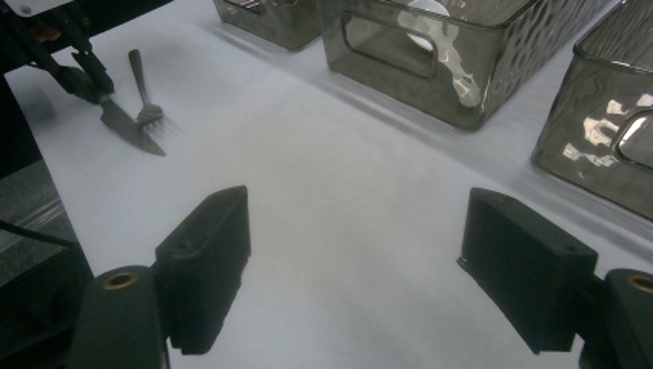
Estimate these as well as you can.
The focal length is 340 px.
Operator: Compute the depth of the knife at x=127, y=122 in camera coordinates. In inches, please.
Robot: That's 12.1 in.
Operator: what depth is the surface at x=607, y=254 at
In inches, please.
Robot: I'd estimate 6.6 in.
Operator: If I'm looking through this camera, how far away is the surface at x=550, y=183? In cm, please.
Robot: Depth: 19.8 cm.
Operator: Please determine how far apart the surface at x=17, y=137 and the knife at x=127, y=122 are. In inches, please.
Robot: roughly 48.8 in
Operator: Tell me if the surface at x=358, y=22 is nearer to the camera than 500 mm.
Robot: Yes
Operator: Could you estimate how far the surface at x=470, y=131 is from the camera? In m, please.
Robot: Around 0.235 m.
